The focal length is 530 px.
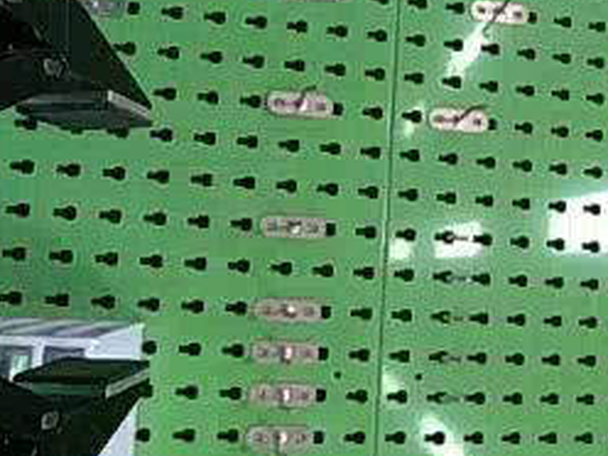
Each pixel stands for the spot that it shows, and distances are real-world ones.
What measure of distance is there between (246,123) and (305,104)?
7.5 centimetres

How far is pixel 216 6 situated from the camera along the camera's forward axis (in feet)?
2.177

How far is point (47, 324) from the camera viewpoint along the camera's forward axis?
0.594m

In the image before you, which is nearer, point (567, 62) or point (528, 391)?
point (528, 391)

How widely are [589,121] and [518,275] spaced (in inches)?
8.92

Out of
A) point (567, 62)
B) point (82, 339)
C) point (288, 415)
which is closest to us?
point (82, 339)

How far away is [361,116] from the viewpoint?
25.76 inches

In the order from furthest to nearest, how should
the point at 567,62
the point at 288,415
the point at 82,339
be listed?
the point at 567,62, the point at 288,415, the point at 82,339

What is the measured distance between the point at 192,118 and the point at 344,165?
0.617 ft

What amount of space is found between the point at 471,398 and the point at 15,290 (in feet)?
1.817

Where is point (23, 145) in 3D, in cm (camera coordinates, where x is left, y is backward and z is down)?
(31.5, -64.7, -9.3)

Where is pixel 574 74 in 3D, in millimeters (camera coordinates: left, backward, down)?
(-359, -664, -204)

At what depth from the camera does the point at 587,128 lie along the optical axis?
658mm

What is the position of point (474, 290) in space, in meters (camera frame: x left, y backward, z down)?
(-0.215, -0.641, 0.079)

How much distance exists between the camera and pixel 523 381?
634 mm

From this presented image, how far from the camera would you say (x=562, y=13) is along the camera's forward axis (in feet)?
2.200

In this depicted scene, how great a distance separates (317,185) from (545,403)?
405 mm

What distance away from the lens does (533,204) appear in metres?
0.650

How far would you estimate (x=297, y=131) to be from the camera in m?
0.653

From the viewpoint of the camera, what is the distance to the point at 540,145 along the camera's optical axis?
656mm

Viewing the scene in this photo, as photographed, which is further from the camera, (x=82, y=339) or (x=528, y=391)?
(x=528, y=391)

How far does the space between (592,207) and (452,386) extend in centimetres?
30.2
